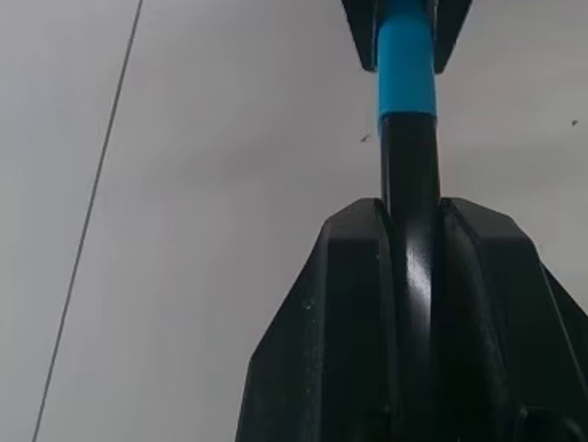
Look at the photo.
> Does the camera see the point at (420, 384) from a shorter distance than the point at (69, 343)?
Yes
> Can you estimate how far the point at (85, 375) is from the point at (69, 343)?
~14 mm
> Say the depth of the point at (477, 327).
~70 mm
